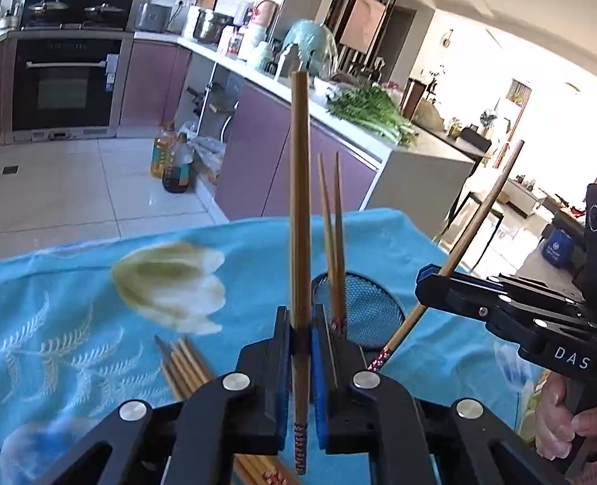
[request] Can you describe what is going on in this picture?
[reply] A black gripper holds a chopstick upright above a covered table, where more chopsticks lie in a bundle and others stand in a dark mesh holder. On the right, a hand holds a second gripper that is also gripping a chopstick. Behind the table is a kitchen with cabinets, an oven and some leafy greens on the counter.
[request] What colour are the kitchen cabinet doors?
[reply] The cabinet doors are a muted purple.
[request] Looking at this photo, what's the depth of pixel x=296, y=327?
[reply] Approximately 11.1cm.
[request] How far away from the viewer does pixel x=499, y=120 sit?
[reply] Approximately 497.3cm.
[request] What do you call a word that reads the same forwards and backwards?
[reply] A word that reads the same in both directions is called a palindrome.
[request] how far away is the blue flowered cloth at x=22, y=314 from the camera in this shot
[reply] Approximately 22.0cm.
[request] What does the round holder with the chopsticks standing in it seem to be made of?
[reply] Dark metal mesh
